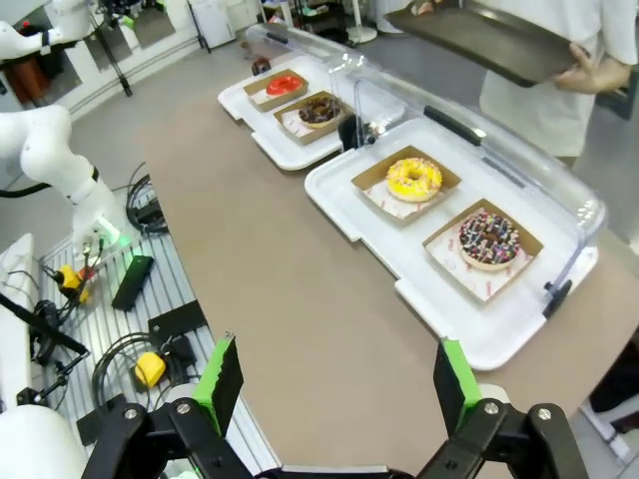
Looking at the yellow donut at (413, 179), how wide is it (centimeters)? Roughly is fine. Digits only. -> 9
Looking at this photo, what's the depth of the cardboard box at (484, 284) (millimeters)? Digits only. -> 480
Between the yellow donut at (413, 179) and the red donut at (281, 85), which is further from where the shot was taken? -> red donut
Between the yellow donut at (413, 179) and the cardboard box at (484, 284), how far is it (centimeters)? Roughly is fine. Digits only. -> 23
